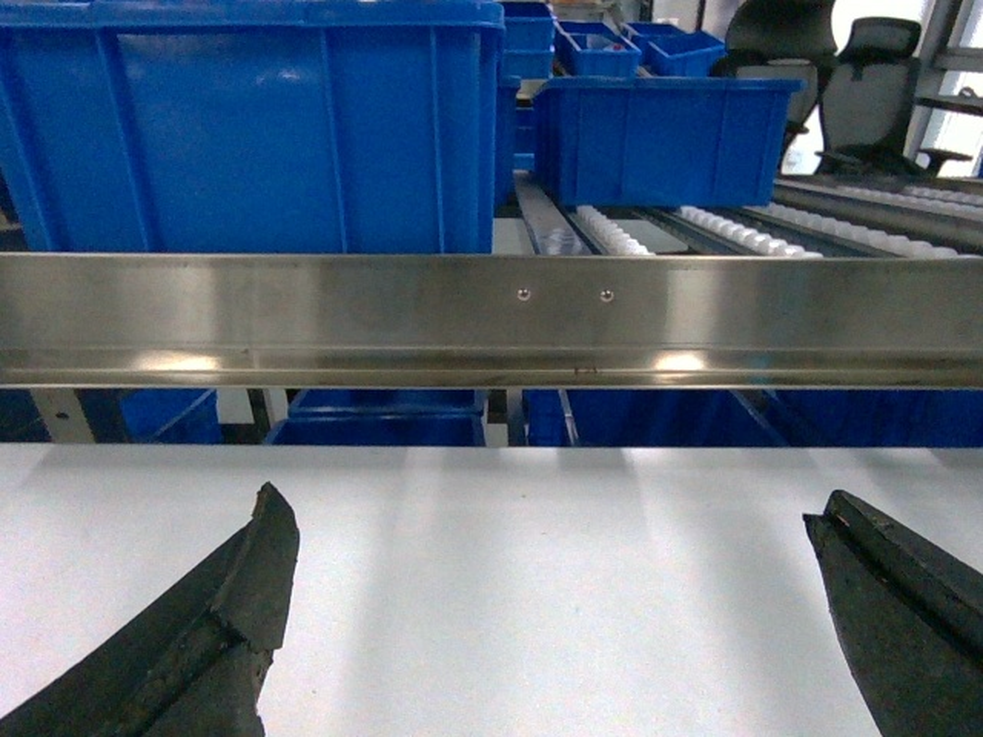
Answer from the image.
Question: What do the fingertips have to move, sideways, up/down and forward/back, to reach the large deep blue crate @ x=244, y=137? Roughly is fine.
Answer: Left 17 centimeters, up 0 centimeters, forward 35 centimeters

